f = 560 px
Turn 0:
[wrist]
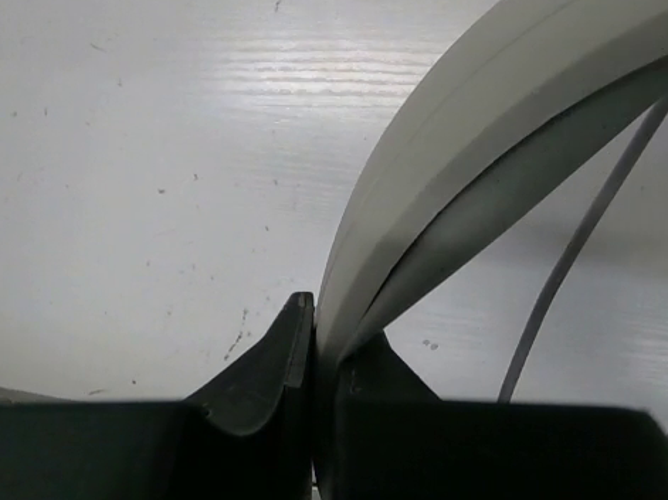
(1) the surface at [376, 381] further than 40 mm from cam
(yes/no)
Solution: Yes
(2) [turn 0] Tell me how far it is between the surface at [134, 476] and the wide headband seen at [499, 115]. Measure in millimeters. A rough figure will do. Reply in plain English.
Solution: They're about 69 mm apart.
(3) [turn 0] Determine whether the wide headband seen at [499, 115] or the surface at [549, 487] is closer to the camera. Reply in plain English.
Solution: The surface at [549, 487], it seems.
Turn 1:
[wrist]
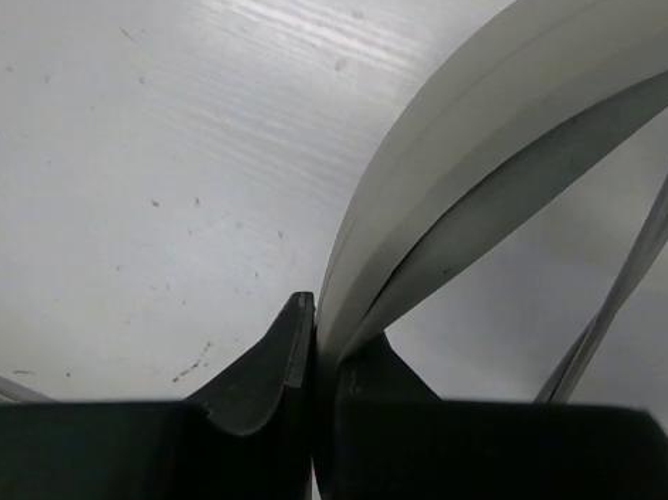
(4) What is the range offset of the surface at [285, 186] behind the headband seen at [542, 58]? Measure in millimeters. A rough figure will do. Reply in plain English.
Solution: About 224 mm further away.
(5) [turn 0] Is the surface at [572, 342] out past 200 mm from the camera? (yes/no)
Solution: Yes
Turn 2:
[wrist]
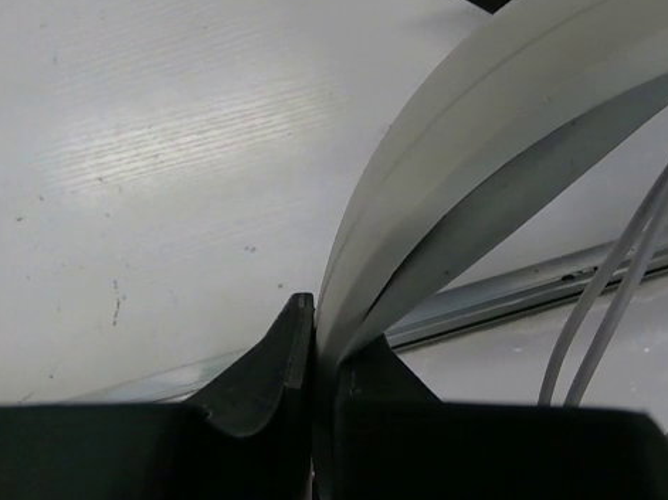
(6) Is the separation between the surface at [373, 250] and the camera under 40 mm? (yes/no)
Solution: No
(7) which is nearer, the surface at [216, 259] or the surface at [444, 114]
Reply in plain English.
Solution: The surface at [444, 114] is closer to the camera.
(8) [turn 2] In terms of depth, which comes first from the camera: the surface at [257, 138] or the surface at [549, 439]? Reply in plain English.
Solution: The surface at [549, 439] is closer.
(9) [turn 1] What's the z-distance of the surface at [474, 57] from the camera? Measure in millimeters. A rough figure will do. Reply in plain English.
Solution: I'd estimate 94 mm.
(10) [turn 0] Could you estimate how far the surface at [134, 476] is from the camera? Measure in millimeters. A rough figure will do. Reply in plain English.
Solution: The camera is 34 mm from the surface at [134, 476].
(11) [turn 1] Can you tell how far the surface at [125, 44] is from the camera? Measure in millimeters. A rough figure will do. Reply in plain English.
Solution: Estimated at 302 mm.
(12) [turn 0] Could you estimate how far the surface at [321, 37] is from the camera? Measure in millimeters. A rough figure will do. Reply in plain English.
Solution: It's roughly 301 mm from the lens.
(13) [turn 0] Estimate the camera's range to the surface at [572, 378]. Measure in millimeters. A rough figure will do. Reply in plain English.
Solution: Close to 314 mm.
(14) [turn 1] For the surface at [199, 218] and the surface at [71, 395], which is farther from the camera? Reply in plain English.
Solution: I'd go with the surface at [71, 395].
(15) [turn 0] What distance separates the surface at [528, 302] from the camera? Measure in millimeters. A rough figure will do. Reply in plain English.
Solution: Depth: 309 mm.
